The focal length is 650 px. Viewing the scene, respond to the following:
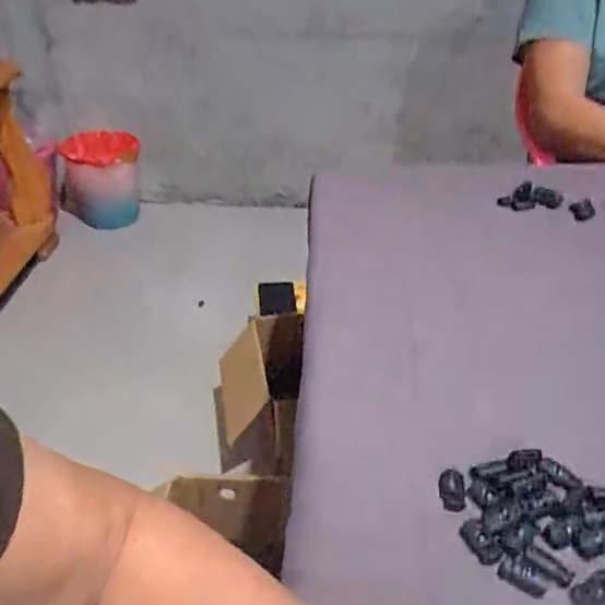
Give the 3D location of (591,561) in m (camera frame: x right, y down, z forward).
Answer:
(0.172, 0.154, 0.385)

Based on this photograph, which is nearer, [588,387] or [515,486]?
[515,486]

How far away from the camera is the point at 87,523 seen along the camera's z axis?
0.978 ft

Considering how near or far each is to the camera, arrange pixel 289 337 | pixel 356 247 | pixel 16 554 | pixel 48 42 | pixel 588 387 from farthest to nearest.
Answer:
1. pixel 48 42
2. pixel 289 337
3. pixel 356 247
4. pixel 588 387
5. pixel 16 554

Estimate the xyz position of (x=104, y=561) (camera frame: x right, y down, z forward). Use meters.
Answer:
(-0.093, 0.121, 0.303)

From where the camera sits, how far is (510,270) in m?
0.886

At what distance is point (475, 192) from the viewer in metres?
0.894

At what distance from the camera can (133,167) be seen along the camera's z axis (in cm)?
169.6

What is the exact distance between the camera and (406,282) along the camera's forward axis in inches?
39.53

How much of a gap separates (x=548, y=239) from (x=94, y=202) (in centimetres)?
134.6

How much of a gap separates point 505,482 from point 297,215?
1.660m

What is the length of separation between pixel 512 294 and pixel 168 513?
2.225 ft

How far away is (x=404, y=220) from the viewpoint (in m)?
0.949

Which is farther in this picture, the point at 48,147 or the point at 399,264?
the point at 48,147

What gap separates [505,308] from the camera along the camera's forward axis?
915 millimetres

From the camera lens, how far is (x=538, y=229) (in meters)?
0.837

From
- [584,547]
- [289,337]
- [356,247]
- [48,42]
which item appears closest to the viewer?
[584,547]

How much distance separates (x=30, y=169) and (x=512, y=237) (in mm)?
1254

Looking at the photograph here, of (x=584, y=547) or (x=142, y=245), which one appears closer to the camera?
(x=584, y=547)

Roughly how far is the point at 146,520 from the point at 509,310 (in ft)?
2.284

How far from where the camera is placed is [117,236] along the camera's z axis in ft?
6.093

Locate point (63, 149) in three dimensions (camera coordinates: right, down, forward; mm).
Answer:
(-656, -422, 1779)

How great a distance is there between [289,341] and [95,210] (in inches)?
34.14
